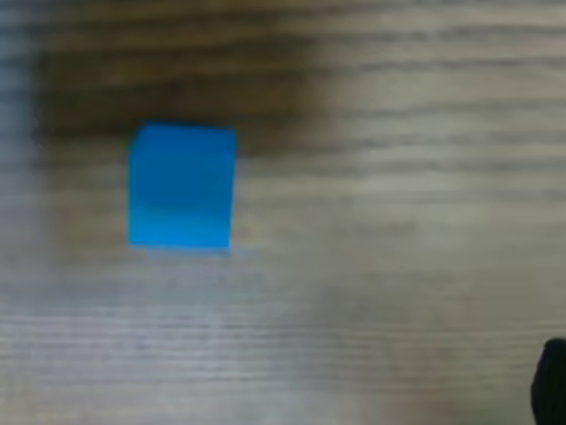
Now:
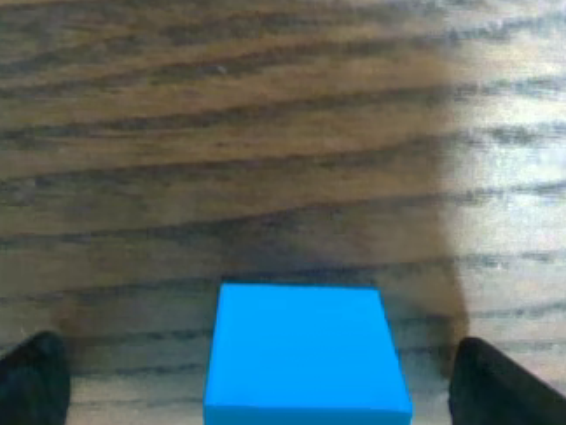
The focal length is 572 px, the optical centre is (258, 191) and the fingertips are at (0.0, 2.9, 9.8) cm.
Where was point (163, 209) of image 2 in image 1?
[111, 76]
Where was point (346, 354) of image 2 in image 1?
[207, 146]
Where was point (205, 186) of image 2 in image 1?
[134, 63]
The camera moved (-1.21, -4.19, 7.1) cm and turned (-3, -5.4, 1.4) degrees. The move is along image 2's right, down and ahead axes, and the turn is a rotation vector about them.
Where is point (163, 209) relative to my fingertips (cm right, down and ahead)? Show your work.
In image 1: (111, 76)
Lens distortion: small
With the camera's turn undone = (111, 76) rotated by (3, 5.4, -1.4) degrees = (163, 50)
Parallax in y = 50 - 209 = -159 px
Pixels from centre = 50 - 191 = -141 px
Depth = (focal length * move down - pixels from centre * move ahead) / parallax = (572 * (-4.19) - (-141) * 7.1) / (-159) = (-2396.68 - (-1001.1)) / (-159) = -1395.58 / (-159) = 8.8 cm
Right of the camera = (x - centre x) * depth / focal length = (163 - 258) * 8.8 / 572 = -1.5 cm
Down from the camera = (y - centre y) * depth / focal length = (209 - 191) * 8.8 / 572 = 0.3 cm
Offset = (right, down, depth) - fingertips = (-1.5, 0.3, 8.8) - (0.0, 2.9, 9.8) = (-1.5, -2.6, -1.0) cm
Between the fingers? no
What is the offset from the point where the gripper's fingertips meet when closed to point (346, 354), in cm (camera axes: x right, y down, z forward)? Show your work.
In image 1: (207, 146)
Lens distortion: small
With the camera's turn undone = (207, 146) rotated by (3, 5.4, -1.4) degrees = (259, 117)
Parallax in y = 117 - 354 = -237 px
Pixels from centre = 117 - 191 = -74 px
Depth = (focal length * move down - pixels from centre * move ahead) / parallax = (572 * (-4.19) - (-74) * 7.1) / (-237) = (-2396.68 - (-525.4)) / (-237) = -1871.28 / (-237) = 7.9 cm
Right of the camera = (x - centre x) * depth / focal length = (346 - 258) * 7.9 / 572 = 1.2 cm
Down from the camera = (y - centre y) * depth / focal length = (354 - 191) * 7.9 / 572 = 2.3 cm
Offset = (right, down, depth) - fingertips = (1.2, 2.3, 7.9) - (0.0, 2.9, 9.8) = (1.2, -0.6, -1.9) cm
Between the fingers? maybe
